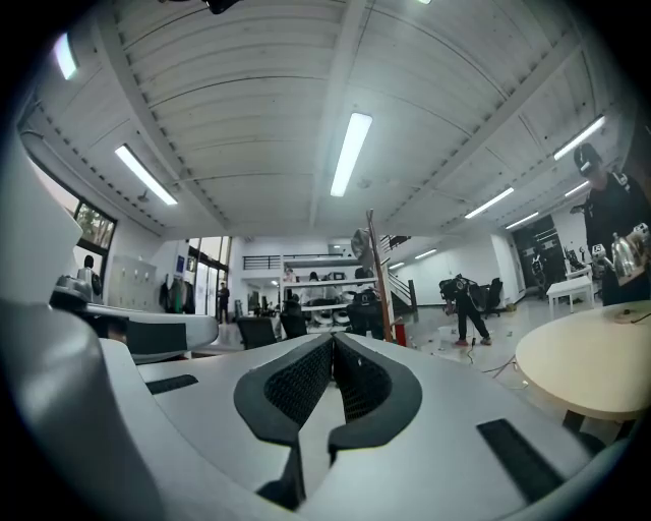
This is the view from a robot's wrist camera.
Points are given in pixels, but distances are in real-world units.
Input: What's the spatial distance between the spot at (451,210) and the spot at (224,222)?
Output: Close to 16.0 ft.
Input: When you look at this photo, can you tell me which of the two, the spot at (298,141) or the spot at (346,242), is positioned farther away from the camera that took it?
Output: The farther one is the spot at (346,242).
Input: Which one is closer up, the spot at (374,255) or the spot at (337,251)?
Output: The spot at (374,255) is closer to the camera.
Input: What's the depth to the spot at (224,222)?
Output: Looks like 8.7 ft.
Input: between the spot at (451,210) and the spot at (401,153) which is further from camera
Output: The spot at (451,210) is the farther one.
